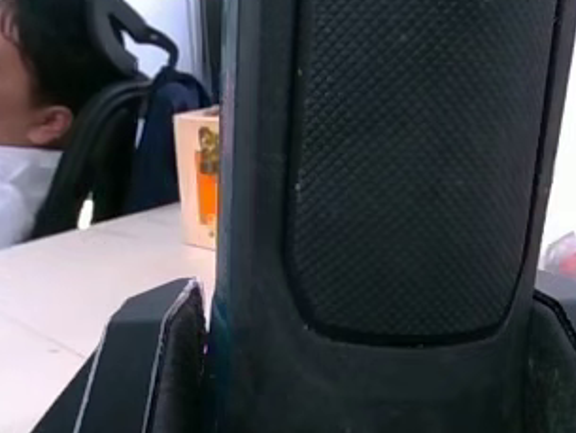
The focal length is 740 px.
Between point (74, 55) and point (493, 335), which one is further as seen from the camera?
point (74, 55)

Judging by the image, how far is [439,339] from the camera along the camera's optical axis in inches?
2.85

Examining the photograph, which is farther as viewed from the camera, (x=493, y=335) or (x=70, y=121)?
(x=70, y=121)

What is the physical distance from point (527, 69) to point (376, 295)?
0.082 feet

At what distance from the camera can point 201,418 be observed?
8.2cm

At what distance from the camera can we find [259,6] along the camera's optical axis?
0.223 feet

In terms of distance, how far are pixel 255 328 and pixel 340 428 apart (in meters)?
0.01

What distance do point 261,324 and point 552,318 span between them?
0.03 metres

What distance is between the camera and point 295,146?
69 millimetres

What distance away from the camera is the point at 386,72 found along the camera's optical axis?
0.07 m

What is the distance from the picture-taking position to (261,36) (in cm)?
6.8

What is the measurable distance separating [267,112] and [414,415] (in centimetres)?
3.3

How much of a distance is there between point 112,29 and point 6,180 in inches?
8.87

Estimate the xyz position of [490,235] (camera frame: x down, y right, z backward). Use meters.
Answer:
(0.002, 0.019, -0.071)

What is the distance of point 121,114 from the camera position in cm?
88.3

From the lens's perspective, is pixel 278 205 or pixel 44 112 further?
pixel 44 112

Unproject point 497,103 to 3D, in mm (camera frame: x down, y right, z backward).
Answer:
(-10, 19, -69)

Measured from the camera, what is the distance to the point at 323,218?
0.229 ft

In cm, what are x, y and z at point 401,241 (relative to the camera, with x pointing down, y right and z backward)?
(0.2, 1.1, -7.0)

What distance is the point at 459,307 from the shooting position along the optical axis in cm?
7.2
